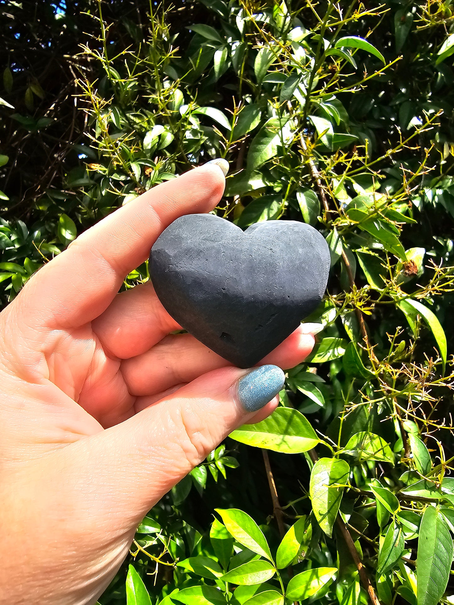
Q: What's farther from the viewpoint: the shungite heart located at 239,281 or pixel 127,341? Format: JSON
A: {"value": "pixel 127,341"}
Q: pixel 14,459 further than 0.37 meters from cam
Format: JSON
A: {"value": false}
